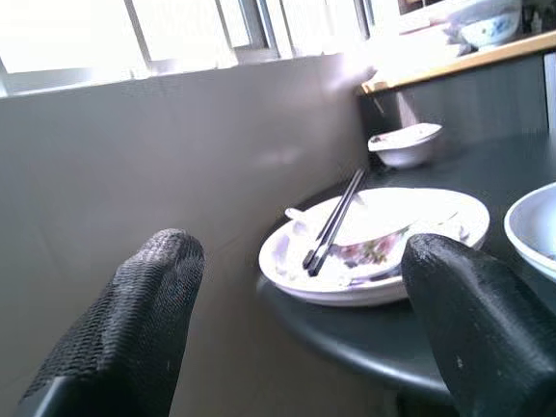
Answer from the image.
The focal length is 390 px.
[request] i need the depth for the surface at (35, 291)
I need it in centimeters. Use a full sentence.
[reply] The z-distance from the camera to the surface at (35, 291) is 36.8cm.
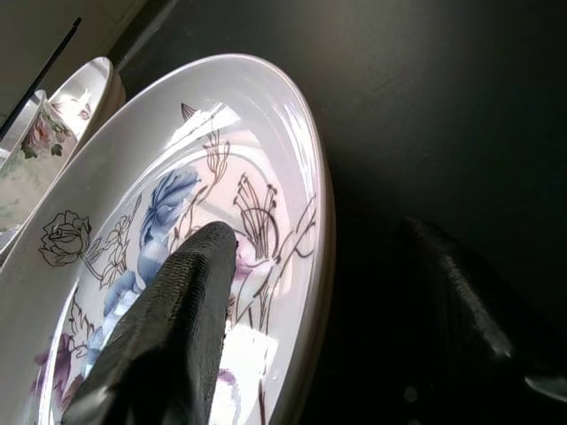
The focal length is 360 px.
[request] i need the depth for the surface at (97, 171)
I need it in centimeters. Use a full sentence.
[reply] The z-distance from the camera to the surface at (97, 171) is 20.9cm.
